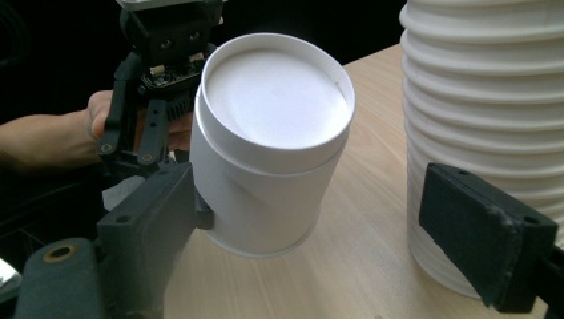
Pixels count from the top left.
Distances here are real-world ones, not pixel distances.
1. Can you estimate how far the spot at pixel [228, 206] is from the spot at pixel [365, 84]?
395 mm.
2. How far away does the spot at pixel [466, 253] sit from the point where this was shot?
78 mm.
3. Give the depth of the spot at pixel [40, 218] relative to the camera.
371 mm.
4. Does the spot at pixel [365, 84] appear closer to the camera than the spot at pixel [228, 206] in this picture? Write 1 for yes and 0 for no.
0
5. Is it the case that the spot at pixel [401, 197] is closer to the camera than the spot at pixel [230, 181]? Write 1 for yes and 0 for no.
0
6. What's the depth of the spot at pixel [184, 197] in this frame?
86 mm.
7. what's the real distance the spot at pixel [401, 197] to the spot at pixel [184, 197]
229 mm.
